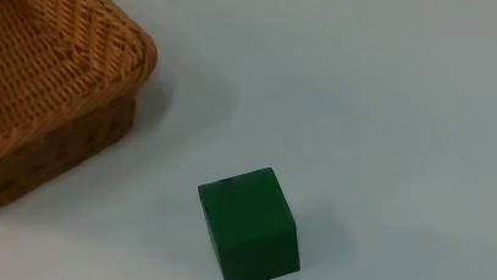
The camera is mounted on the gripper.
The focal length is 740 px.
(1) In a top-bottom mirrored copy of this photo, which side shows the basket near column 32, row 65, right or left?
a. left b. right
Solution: a. left
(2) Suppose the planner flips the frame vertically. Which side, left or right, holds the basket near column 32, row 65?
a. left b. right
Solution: a. left
